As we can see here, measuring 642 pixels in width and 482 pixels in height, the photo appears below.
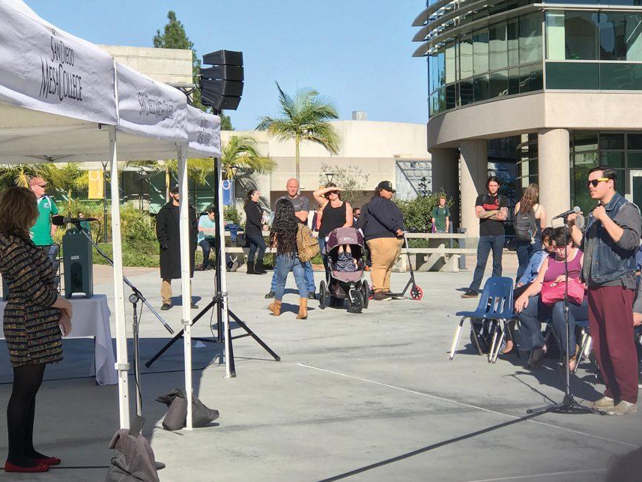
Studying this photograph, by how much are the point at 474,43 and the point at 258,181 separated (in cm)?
1858

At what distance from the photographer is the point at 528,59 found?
30.5 metres

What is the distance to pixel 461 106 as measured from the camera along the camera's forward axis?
3388 cm

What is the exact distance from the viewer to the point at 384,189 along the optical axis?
14875 mm

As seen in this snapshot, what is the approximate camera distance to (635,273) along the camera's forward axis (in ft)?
25.6

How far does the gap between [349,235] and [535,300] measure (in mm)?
5235

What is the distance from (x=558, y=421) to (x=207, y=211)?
19461 millimetres

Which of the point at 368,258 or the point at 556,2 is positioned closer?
the point at 368,258

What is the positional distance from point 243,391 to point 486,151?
28043mm

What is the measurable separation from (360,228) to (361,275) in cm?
176

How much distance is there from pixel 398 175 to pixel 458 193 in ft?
38.3

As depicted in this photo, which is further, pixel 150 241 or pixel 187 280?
pixel 150 241

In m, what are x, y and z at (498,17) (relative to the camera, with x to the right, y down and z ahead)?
(6.50, -8.17, 32.00)

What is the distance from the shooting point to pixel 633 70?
30.1m

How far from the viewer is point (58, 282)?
850 cm

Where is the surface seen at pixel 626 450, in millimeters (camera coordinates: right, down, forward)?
(2202, 1506, 6298)

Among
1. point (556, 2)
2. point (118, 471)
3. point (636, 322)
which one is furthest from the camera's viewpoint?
point (556, 2)

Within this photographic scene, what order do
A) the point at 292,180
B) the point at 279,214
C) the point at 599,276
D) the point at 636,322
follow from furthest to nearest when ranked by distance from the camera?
1. the point at 292,180
2. the point at 279,214
3. the point at 636,322
4. the point at 599,276

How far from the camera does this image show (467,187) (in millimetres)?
35503

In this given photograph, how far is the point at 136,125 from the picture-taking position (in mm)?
5773

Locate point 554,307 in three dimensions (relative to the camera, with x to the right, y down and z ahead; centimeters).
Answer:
(236, 67, 881)

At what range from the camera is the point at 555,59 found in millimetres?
29894

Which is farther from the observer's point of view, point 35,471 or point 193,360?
point 193,360
